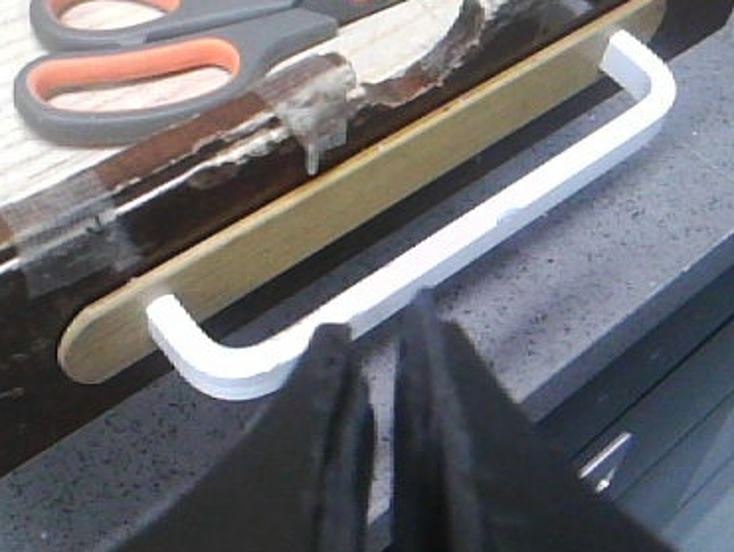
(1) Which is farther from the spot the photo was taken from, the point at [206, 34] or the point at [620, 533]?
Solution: The point at [206, 34] lies farther out.
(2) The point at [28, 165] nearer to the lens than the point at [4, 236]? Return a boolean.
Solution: False
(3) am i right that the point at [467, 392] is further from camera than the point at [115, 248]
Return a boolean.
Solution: False
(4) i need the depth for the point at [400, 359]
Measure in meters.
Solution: About 0.117 m.
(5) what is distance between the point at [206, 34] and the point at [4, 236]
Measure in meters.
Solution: About 0.140 m, straight-line.
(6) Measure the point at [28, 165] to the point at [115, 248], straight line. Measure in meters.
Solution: It comes to 0.100 m.
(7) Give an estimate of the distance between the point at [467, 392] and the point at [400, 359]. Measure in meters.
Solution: Close to 0.020 m.
